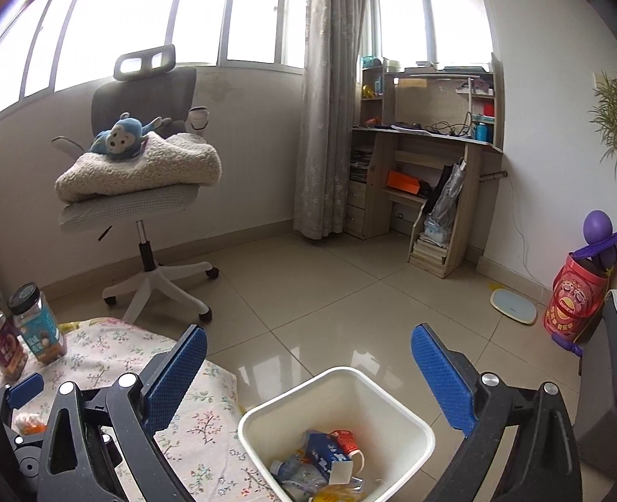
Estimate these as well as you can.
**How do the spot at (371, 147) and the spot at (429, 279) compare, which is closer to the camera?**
The spot at (429, 279)

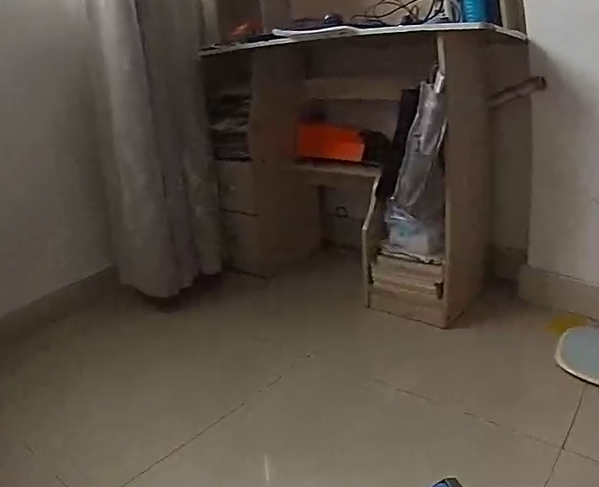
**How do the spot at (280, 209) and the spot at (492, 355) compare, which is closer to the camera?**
The spot at (492, 355)

